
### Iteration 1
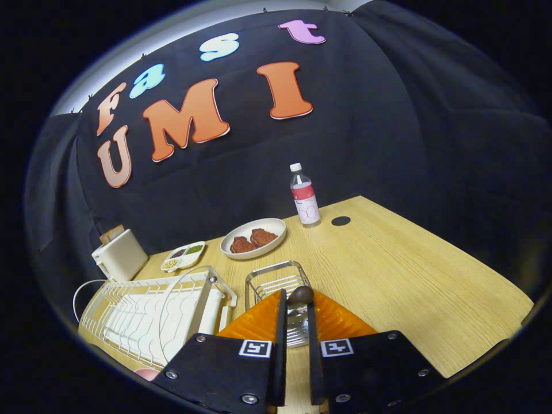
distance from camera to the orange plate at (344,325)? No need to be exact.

about 8 centimetres

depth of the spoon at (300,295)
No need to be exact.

about 11 centimetres

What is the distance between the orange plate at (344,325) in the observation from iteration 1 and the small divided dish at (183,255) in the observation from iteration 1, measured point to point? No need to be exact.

about 57 centimetres

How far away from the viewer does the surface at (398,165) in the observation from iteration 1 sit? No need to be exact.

about 61 centimetres


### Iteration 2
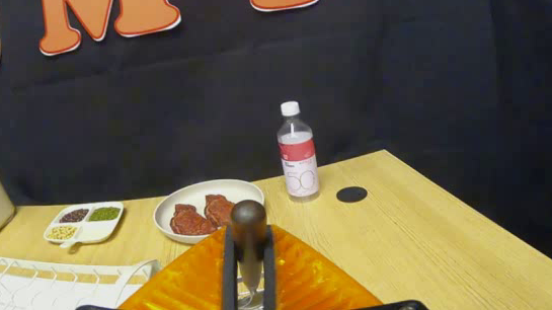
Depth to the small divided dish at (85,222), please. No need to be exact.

about 55 centimetres

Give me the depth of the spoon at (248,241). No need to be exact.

about 13 centimetres

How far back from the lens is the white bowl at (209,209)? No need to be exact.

about 57 centimetres

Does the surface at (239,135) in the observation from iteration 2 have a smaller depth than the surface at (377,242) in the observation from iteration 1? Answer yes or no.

no

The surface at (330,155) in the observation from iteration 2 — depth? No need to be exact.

about 77 centimetres

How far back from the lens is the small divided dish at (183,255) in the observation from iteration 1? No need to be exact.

about 53 centimetres

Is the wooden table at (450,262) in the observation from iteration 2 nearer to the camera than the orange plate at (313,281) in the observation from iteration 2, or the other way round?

the orange plate

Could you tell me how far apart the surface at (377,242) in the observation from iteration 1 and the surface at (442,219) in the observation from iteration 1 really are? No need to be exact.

about 68 centimetres

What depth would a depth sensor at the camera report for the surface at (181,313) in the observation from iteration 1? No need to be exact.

about 26 centimetres

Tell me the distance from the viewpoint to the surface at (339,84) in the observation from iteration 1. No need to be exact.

about 53 centimetres

